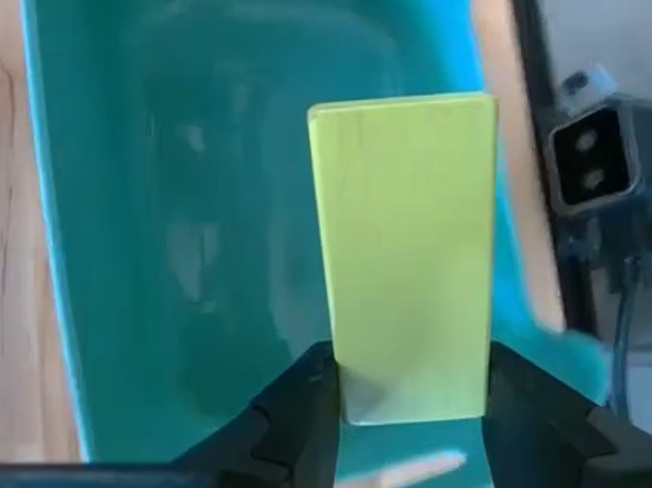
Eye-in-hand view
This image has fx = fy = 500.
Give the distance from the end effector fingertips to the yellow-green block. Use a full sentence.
Distance from the claw tips to the yellow-green block is estimated at 3.3 cm.
